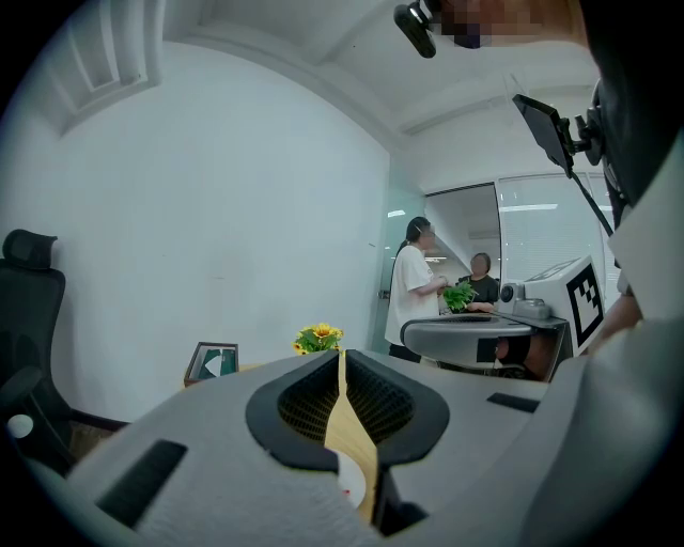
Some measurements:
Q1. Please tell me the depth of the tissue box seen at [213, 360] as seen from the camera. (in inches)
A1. around 12.9 inches

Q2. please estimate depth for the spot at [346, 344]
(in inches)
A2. around 47.9 inches

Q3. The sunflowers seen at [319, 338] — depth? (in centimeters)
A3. around 54.8 centimeters

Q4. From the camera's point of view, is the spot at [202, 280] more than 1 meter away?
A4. no

